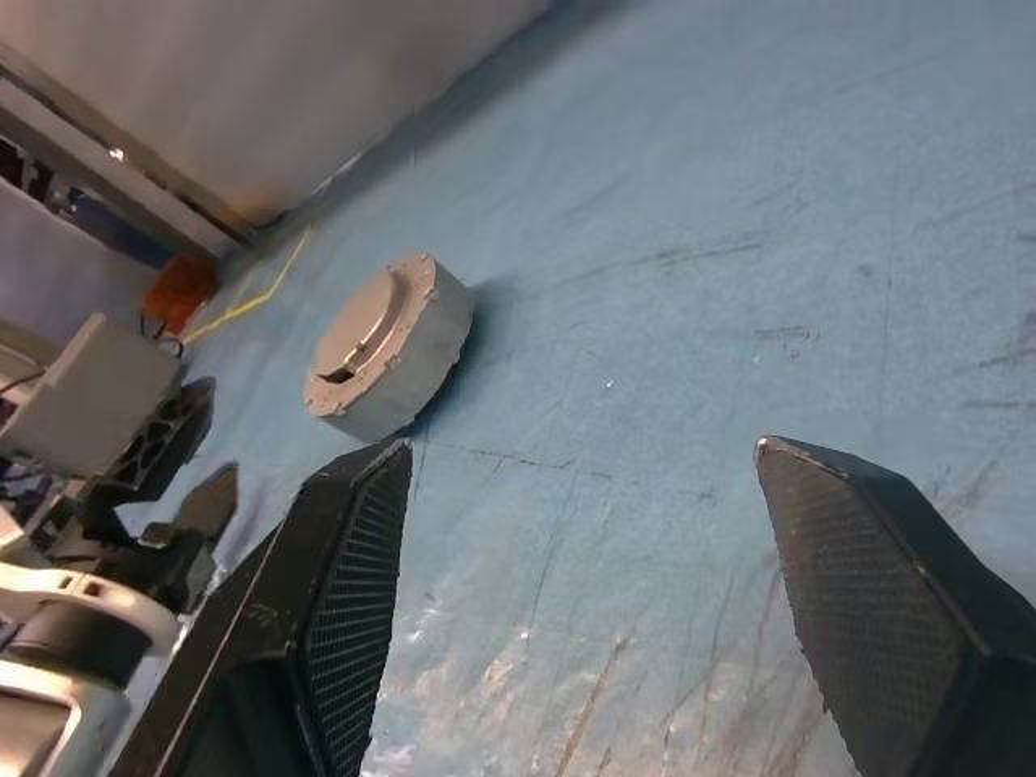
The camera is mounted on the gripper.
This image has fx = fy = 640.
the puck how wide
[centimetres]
8.9 cm
